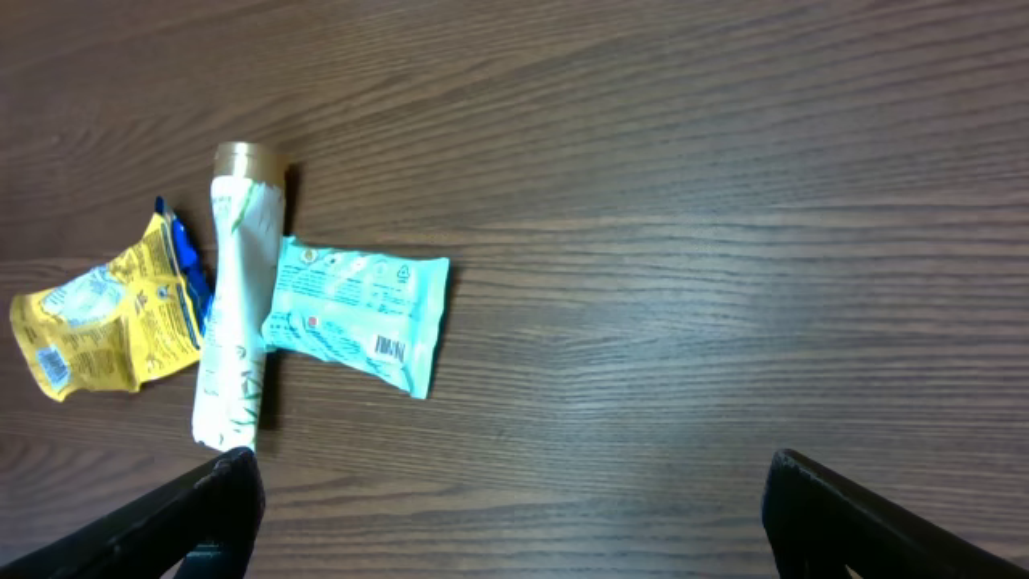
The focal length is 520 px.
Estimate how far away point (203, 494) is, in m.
0.078
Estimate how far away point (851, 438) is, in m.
0.261
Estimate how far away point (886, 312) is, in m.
0.265
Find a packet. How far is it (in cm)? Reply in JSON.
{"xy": [356, 314], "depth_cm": 33.3}
